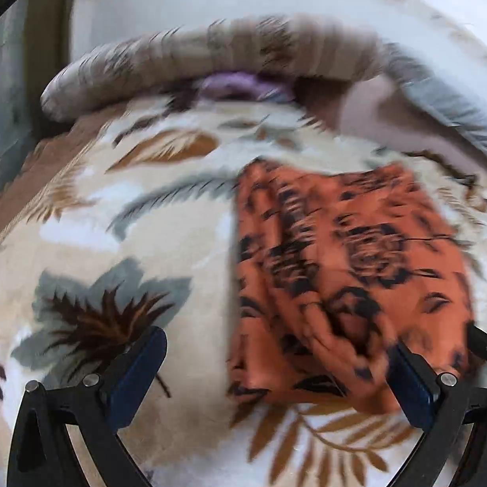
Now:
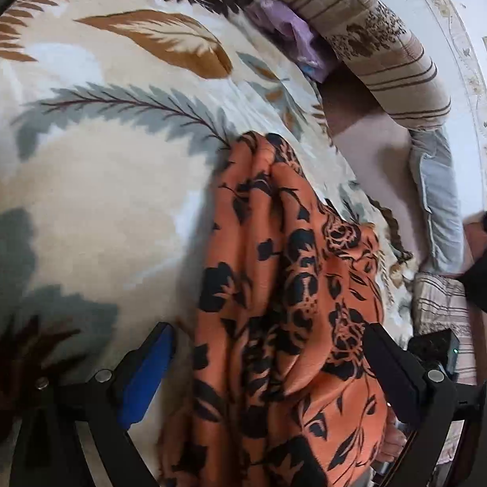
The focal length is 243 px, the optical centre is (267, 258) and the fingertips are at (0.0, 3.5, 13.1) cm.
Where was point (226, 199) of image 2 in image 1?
[242, 207]
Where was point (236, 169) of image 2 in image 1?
[244, 190]
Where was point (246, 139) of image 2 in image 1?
[243, 173]
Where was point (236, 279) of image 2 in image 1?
[256, 240]
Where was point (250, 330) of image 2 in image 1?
[272, 257]
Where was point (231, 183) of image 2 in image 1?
[243, 198]
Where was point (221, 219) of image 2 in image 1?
[241, 217]
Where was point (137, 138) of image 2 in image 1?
[178, 207]
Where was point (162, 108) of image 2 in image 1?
[185, 186]
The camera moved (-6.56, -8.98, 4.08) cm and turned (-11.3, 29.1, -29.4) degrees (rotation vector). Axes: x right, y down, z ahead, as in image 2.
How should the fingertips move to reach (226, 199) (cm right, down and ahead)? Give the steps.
In image 1: (242, 207)
Lens distortion: small
Without the rotation = (242, 207) rotated by (11.3, -29.1, 29.4) degrees = (150, 97)
Parallax in y = 97 - 199 = -102 px
Pixels from centre = 97 - 258 = -161 px
Depth = (focal length * move down - pixels from centre * move ahead) / parallax = (243 * (-8.98) - (-161) * 4.08) / (-102) = (-2182.14 - (-656.88)) / (-102) = -1525.26 / (-102) = 15.0 cm
Right of the camera = (x - centre x) * depth / focal length = (226 - 267) * 15.0 / 243 = -2.5 cm
Down from the camera = (y - centre y) * depth / focal length = (199 - 258) * 15.0 / 243 = -3.6 cm
From the fingertips = (right, down, depth) - fingertips = (-2.5, -3.6, 15.0) - (0.0, 3.5, 13.1) = (-2.5, -7.1, 1.9) cm
Is that point where the fingertips would close? no
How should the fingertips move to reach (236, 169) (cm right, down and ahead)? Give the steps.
In image 1: (244, 190)
Lens distortion: small
Without the rotation = (244, 190) rotated by (11.3, -29.1, 29.4) degrees = (163, 80)
Parallax in y = 80 - 169 = -89 px
Pixels from centre = 80 - 258 = -178 px
Depth = (focal length * move down - pixels from centre * move ahead) / parallax = (243 * (-8.98) - (-178) * 4.08) / (-89) = (-2182.14 - (-726.24)) / (-89) = -1455.9 / (-89) = 16.4 cm
Right of the camera ≈ -2.2 cm
Down from the camera ≈ -6.3 cm
From the fingertips = (right, down, depth) - fingertips = (-2.2, -6.3, 16.4) - (0.0, 3.5, 13.1) = (-2.2, -9.8, 3.3) cm
Is that point where the fingertips would close? no
